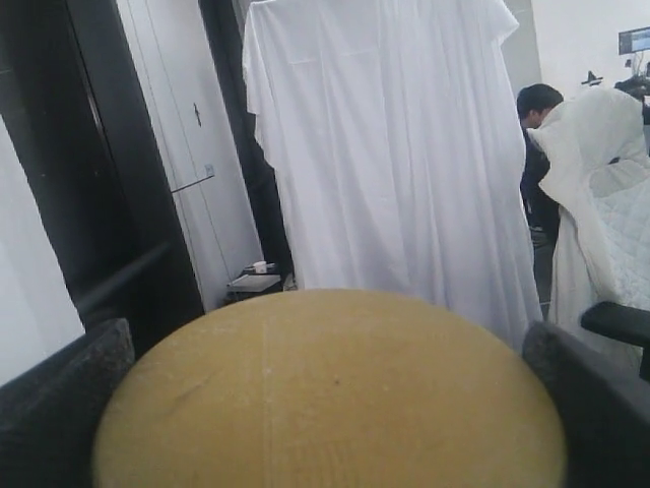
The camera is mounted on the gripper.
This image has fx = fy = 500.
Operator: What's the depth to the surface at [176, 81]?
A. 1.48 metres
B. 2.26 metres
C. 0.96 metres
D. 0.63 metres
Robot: B. 2.26 metres
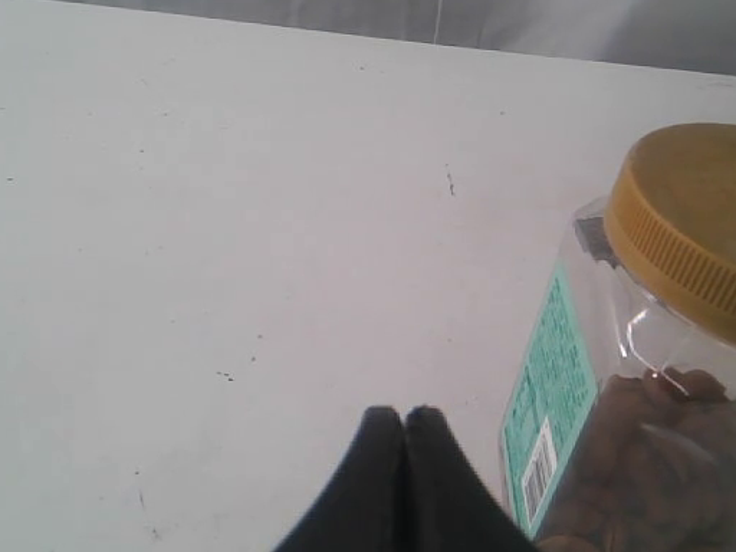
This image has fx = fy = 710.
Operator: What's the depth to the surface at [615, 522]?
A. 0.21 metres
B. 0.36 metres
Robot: A. 0.21 metres
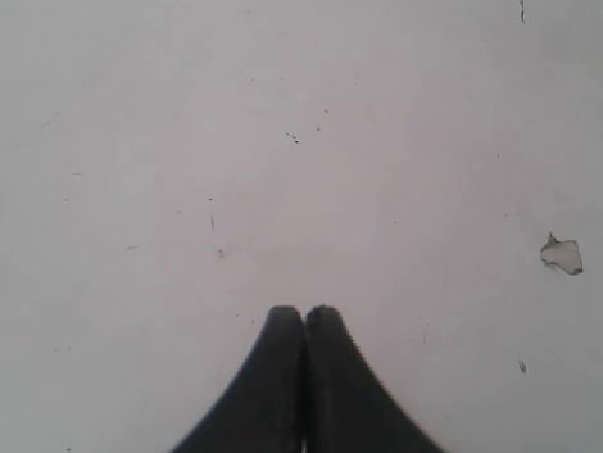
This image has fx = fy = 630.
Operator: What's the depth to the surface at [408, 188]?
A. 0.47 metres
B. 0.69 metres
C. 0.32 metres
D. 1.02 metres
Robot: C. 0.32 metres
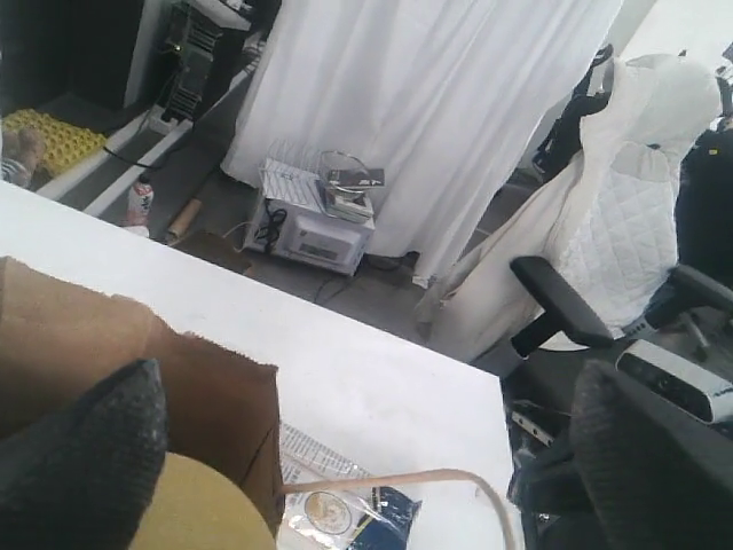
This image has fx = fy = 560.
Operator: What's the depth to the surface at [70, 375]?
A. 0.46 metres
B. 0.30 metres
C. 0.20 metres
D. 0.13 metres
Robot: B. 0.30 metres
